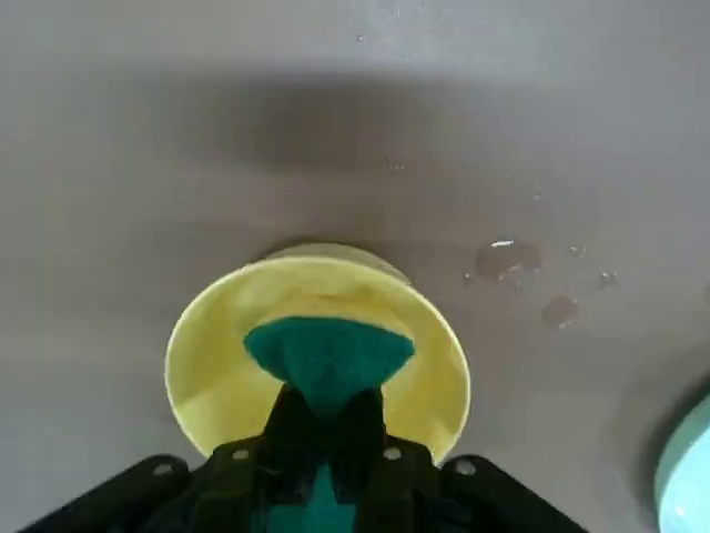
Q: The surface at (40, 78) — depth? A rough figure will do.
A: about 17 centimeters
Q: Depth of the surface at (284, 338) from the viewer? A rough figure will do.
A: about 14 centimeters
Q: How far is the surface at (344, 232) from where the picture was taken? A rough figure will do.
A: about 19 centimeters
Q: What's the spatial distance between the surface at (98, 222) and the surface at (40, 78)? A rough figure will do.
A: about 6 centimeters
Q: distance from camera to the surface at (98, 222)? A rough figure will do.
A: about 19 centimeters
